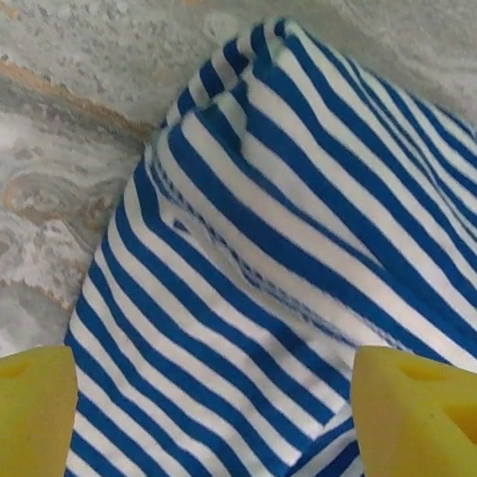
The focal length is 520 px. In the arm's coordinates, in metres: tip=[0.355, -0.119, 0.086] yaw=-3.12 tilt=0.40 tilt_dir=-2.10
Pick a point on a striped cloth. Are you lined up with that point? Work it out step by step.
Striped cloth: pixel (243, 337)
Going straight down, the gripper lands at: (171, 284)
Offset right in the picture ~ 0.020 m
Offset up in the picture ~ -0.016 m
Picture right, in the arm's axes = (cos(yaw), sin(yaw)) = (cos(-3.12), sin(-3.12)) = (-1.000, -0.022)
Picture up, in the arm's axes = (-sin(yaw), cos(yaw)) = (0.022, -1.000)
Move = offset right * picture right + offset up * picture up = 0.020 * (-1.000, -0.022) + (-0.016) * (0.022, -1.000) = (-0.020, 0.016) m
Goal = tip + move = (0.355, -0.119) + (-0.020, 0.016) = (0.335, -0.103) m
Length of the move = sqrt((-0.020)**2 + 0.016**2) = 0.026 m
Lined up (within 0.02 m)? 0.026 >= 0.02, so no
